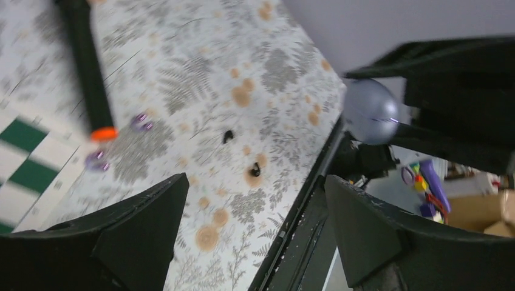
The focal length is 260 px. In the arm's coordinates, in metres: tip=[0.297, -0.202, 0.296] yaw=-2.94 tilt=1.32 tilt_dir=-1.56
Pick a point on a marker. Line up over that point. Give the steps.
Marker: pixel (99, 109)
Where the gripper would land: (135, 222)
Offset right in the image ~ -0.079 m
Offset up in the image ~ 0.143 m
Image right, in the arm's axes = (cos(yaw), sin(yaw)) = (cos(-2.94), sin(-2.94)) = (-0.980, -0.200)
Image up, in the arm's axes = (-sin(yaw), cos(yaw)) = (0.200, -0.980)
Move = offset right * image right + offset up * image up = -0.079 * (-0.980, -0.200) + 0.143 * (0.200, -0.980) = (0.106, -0.124) m
Target = tip + move = (0.297, -0.202) + (0.106, -0.124) = (0.403, -0.326) m
Length of the move = sqrt(0.106**2 + (-0.124)**2) = 0.163 m
Lined up to begin with (within 0.02 m)? 0.163 >= 0.02, so no
